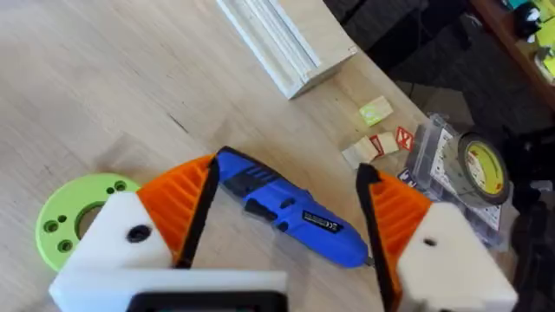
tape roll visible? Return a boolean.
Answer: True
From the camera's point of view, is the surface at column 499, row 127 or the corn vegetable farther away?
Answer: This photo doesn't show any corn vegetable.
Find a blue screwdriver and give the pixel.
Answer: column 290, row 216
